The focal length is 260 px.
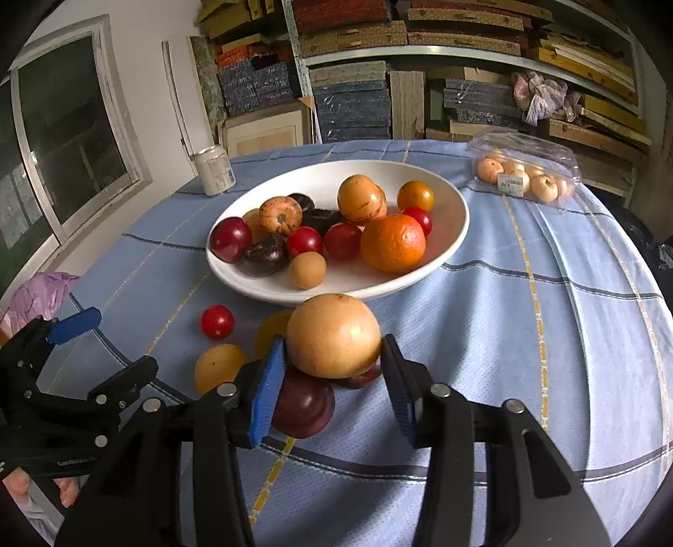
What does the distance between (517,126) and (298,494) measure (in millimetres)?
1398

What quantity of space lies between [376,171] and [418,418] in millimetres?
309

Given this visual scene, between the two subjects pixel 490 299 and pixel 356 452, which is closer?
pixel 356 452

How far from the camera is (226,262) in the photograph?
0.218 metres

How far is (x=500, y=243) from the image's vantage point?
21.3 centimetres

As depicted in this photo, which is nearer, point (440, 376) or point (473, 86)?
point (440, 376)

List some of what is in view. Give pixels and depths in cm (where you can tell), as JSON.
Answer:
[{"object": "upright drink can", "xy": [215, 169], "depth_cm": 40.2}, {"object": "white bowl", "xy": [457, 219], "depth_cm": 20.3}, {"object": "dark maroon fruit", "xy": [303, 407], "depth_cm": 10.8}, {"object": "clear plastic clamshell", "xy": [528, 171]}, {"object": "tan round fruit", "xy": [332, 335], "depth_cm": 10.4}, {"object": "blue checked tablecloth", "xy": [525, 345], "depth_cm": 13.6}]

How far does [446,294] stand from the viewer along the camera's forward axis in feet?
0.599

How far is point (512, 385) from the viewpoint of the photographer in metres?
0.121

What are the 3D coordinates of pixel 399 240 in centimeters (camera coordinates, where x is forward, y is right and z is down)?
(16.9, 4.5, -2.5)

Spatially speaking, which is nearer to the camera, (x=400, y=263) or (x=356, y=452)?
(x=356, y=452)

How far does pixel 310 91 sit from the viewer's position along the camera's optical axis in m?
1.099

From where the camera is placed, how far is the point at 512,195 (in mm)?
280

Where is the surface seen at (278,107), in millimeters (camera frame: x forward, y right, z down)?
(1149, -289, -906)

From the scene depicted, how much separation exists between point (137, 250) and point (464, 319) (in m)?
0.455

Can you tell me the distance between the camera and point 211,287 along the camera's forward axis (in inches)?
9.30

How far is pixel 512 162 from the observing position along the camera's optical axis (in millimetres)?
291

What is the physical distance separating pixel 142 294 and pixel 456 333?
326mm
